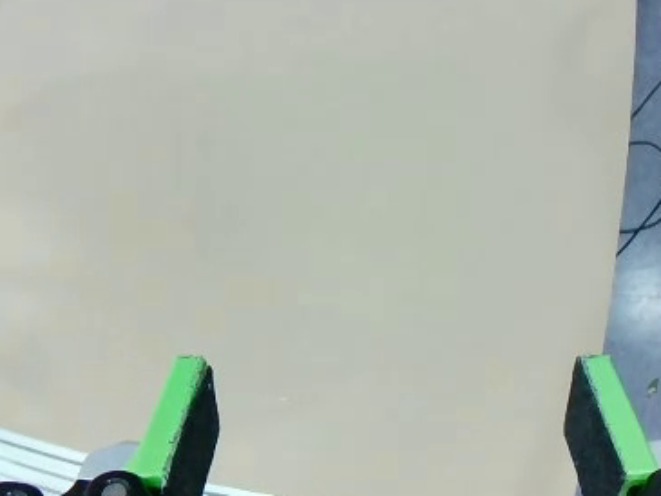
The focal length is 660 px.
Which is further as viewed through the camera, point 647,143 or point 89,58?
point 647,143

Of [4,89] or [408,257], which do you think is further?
[4,89]

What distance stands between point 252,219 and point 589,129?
0.291m

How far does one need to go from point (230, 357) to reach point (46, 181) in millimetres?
247

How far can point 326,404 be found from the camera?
0.576 metres

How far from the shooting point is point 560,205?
0.508 metres

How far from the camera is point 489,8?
1.623 ft

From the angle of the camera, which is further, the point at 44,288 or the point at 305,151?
the point at 44,288

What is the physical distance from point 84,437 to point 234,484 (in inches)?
6.64

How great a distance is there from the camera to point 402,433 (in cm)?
56.6

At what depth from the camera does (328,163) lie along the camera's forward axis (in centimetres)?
54.1

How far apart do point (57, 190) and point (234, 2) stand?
0.811 ft

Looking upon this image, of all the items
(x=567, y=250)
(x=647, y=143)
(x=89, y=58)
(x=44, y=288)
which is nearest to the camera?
(x=567, y=250)

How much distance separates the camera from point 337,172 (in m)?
0.541

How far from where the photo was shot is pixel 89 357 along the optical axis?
24.38 inches

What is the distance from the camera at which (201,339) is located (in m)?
0.590

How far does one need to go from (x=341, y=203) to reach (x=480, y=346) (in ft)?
0.551

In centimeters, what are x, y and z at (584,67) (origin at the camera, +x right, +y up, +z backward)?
(20.3, 14.4, -48.8)

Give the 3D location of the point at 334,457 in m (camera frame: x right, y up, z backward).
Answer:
(0.002, -0.192, -0.583)

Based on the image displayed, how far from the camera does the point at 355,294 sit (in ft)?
1.817

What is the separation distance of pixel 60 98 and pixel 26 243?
0.149 m

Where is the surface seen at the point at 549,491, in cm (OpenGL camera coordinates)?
(19.5, -22.4, -54.8)

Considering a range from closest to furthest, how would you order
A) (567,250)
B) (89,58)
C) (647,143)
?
(567,250)
(89,58)
(647,143)
